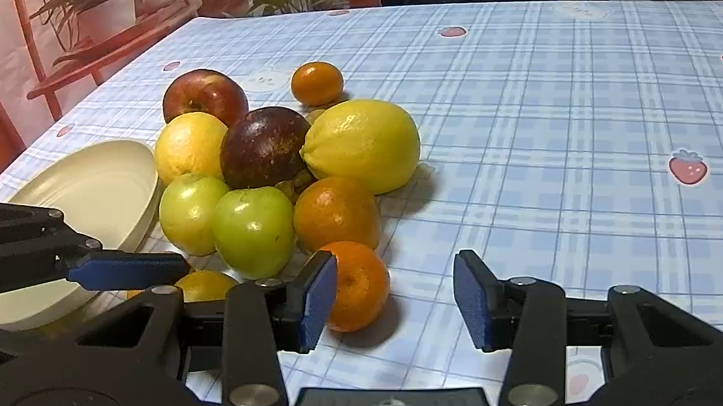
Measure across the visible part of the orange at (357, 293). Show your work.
Actual size ≈ 4.0 cm
Endpoints: (351, 240), (362, 328)
Size in pixels = √((362 - 351)² + (328 - 240)²) = 89 px
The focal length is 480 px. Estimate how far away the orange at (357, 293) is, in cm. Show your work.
Depth = focal length × actual size / size in pixels = 480 × 4.0 / 89 = 21.6 cm
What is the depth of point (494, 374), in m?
0.177
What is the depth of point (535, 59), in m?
0.380
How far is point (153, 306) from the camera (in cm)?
8.1
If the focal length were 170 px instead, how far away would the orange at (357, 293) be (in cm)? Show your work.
Depth = focal length × actual size / size in pixels = 170 × 4.0 / 89 = 7.6 cm
